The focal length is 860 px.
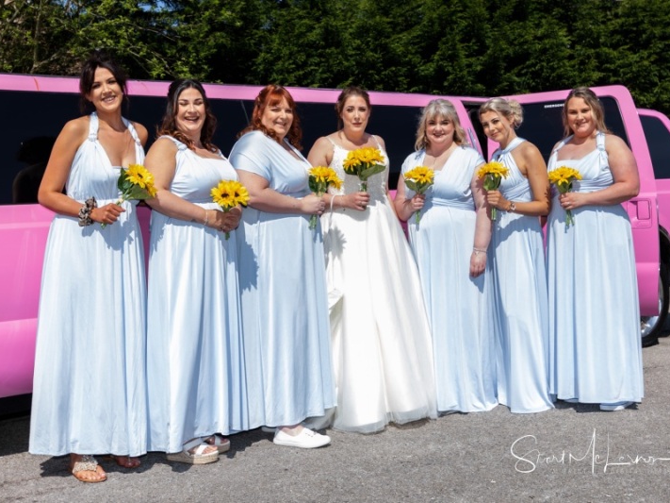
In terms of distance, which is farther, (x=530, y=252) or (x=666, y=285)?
(x=666, y=285)

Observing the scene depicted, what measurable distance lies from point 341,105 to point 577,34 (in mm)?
13117

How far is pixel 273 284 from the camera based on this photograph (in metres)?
4.83

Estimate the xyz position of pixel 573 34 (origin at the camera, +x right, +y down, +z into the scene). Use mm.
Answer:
(4797, -4361, 17263)

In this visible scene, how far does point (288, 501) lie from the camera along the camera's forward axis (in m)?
4.00

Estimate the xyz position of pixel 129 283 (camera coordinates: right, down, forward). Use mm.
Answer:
(-1037, 162, 4333)

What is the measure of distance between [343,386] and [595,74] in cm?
1269

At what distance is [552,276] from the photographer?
5589 millimetres

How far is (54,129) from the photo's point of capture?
187 inches

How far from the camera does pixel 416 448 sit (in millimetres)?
4777

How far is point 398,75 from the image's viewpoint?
1414 cm

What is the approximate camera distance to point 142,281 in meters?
4.40

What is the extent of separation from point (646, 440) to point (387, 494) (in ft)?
5.51

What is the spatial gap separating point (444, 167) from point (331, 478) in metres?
2.17

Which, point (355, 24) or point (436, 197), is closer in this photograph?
point (436, 197)

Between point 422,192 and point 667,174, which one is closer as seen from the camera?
point 422,192

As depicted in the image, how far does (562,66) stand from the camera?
609 inches

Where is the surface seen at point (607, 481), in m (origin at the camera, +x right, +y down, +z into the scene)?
(1.32, 1.11, 4.14)

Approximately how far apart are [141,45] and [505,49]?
243 inches

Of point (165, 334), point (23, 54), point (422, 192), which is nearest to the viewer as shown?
point (165, 334)

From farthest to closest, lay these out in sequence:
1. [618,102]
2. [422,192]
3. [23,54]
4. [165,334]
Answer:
1. [23,54]
2. [618,102]
3. [422,192]
4. [165,334]

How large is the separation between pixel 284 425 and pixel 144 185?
1.63m

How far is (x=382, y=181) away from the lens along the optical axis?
5.43m
